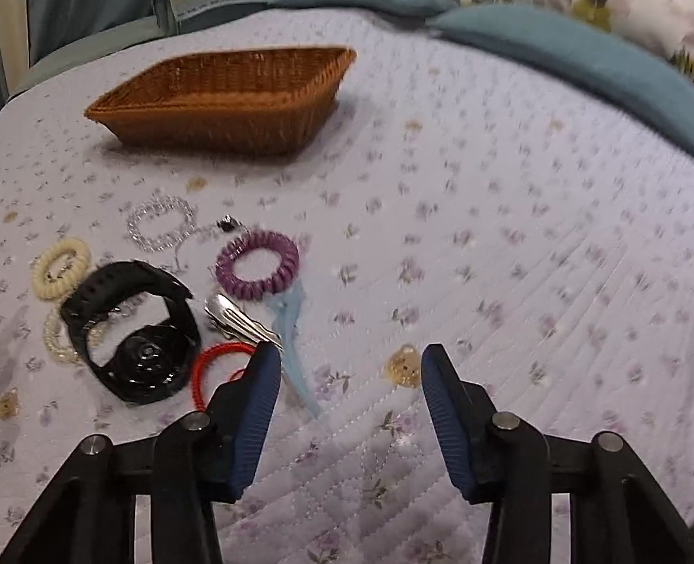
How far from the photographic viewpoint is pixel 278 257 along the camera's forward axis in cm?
22.5

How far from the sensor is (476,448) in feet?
0.23

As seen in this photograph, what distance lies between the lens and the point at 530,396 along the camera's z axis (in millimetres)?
154

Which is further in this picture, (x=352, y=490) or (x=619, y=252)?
(x=619, y=252)

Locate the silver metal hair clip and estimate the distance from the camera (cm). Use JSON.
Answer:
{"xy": [237, 319], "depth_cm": 18.8}

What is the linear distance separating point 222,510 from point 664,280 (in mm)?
319

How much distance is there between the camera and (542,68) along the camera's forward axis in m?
0.54

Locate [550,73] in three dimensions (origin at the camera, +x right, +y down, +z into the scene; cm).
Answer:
(38.5, -38.6, 52.7)

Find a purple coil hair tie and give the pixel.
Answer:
[258, 265]

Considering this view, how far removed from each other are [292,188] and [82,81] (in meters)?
0.74

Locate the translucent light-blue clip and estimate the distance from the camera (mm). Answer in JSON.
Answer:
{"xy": [291, 331], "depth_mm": 185}

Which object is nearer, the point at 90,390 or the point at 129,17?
the point at 90,390

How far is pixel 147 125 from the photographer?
11.83 inches

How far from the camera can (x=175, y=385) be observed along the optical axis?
0.15m

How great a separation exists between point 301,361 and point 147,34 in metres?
1.58

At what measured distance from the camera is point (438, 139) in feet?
1.10

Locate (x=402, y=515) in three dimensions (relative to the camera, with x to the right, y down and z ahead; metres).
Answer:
(0.021, 0.092, 0.121)

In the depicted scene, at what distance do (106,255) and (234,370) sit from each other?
0.482ft

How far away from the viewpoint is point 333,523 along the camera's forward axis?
4.69 inches

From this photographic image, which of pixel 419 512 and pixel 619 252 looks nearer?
pixel 419 512
